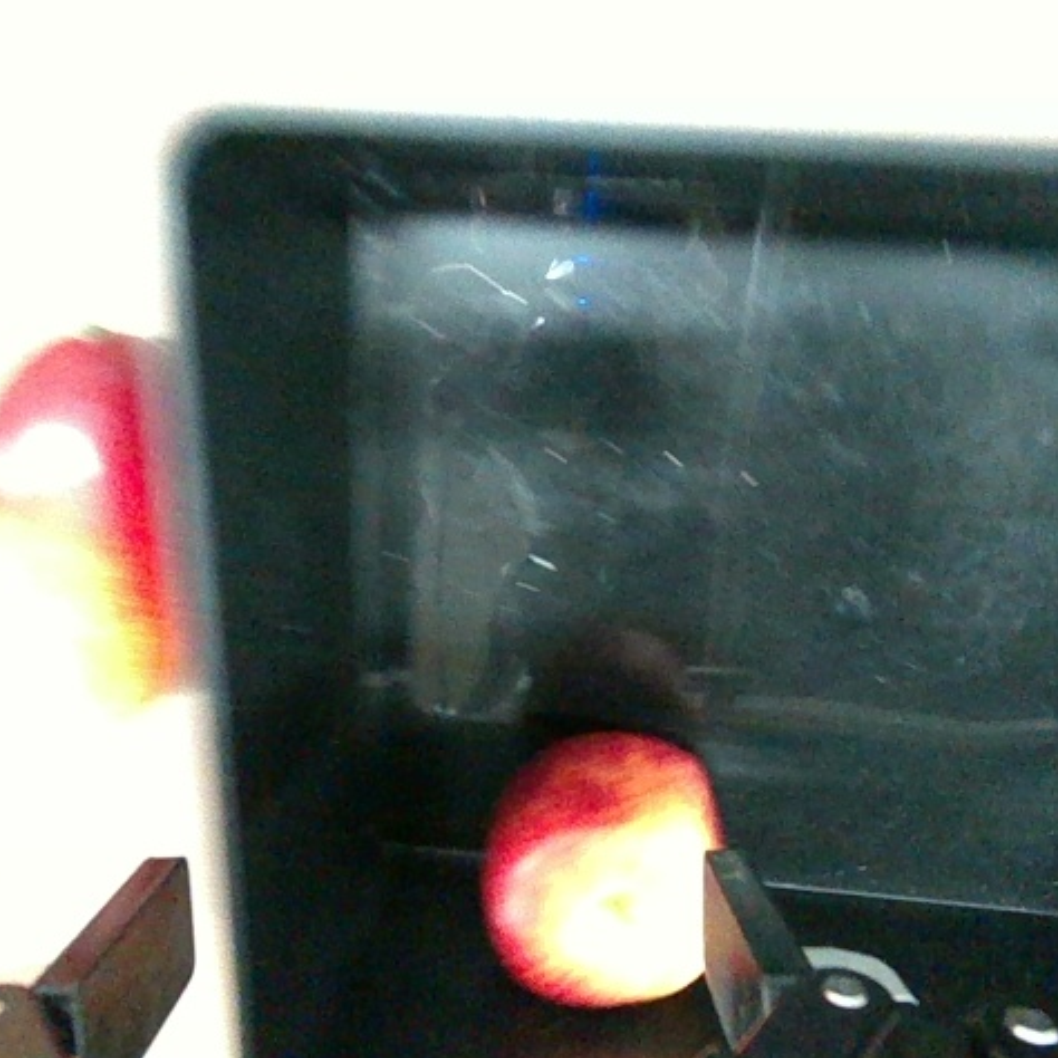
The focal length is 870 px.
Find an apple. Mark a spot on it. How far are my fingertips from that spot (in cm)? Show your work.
Where the fingertips would meet: at (452, 872), depth ≈ 16.4 cm
Apple: at (606, 824), depth ≈ 23.4 cm
Ahead = object depth - fingertip depth = 23.4 - 16.4 = 7.0 cm
Right of the fingertips ≈ 3.7 cm
Down from the fingertips ≈ 1.3 cm
Straight-line distance = sqrt(ahead^2 + right^2 + down^2) = sqrt(7.0^2 + 3.7^2 + 1.3^2) = 8.0 cm
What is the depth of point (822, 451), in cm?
24.1
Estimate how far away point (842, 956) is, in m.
0.28
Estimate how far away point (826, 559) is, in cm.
25.2
